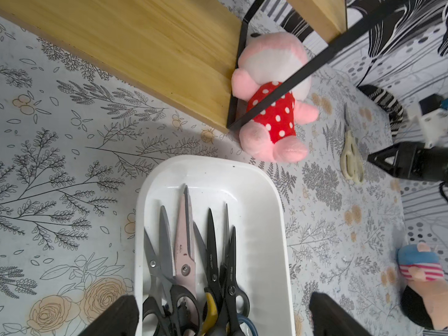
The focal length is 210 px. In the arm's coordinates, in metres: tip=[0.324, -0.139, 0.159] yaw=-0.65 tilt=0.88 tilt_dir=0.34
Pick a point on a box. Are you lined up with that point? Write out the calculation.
Box: at (278, 204)
Where the gripper would land if lowered vertically: (143, 268)
Offset right in the image ≈ 0.139 m
Offset up in the image ≈ 0.064 m
Image right, in the arm's axes = (cos(yaw), sin(yaw)) = (cos(-0.65), sin(-0.65)) = (0.796, -0.605)
Image up, in the arm's axes = (-sin(yaw), cos(yaw)) = (0.605, 0.796)
Move = offset right * image right + offset up * image up = 0.139 * (0.796, -0.605) + 0.064 * (0.605, 0.796) = (0.149, -0.033) m
New position = tip + move = (0.324, -0.139) + (0.149, -0.033) = (0.473, -0.172) m
Length of the move = sqrt(0.149^2 + (-0.033)^2) = 0.153 m
Lined up (within 0.02 m)? 0.153 >= 0.02, so no
